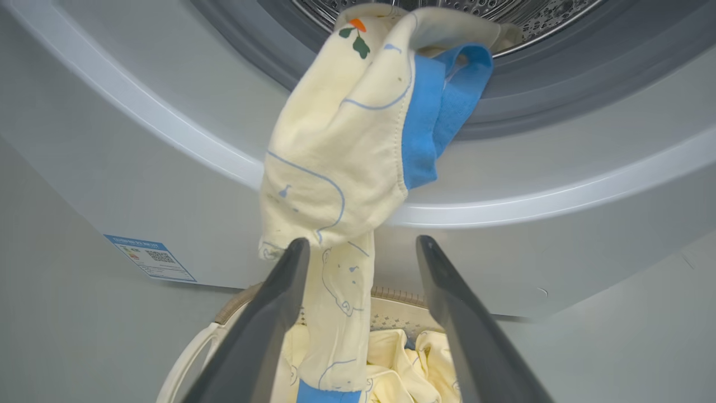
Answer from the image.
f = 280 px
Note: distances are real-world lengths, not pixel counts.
- distance between the spot at pixel [141, 320] and the spot at pixel [144, 380]: 2.9 inches
- range to the spot at pixel [213, 64]: 6.1 inches
- farthest of the spot at pixel [218, 58] and the spot at pixel [144, 380]: the spot at pixel [144, 380]
- distance camera to the spot at pixel [141, 320]: 14.0 inches
- deeper object, the spot at pixel [436, 193] vs the spot at pixel [575, 343]: the spot at pixel [575, 343]
- dist the spot at pixel [213, 64] to the spot at pixel [281, 56]: 1.6 inches
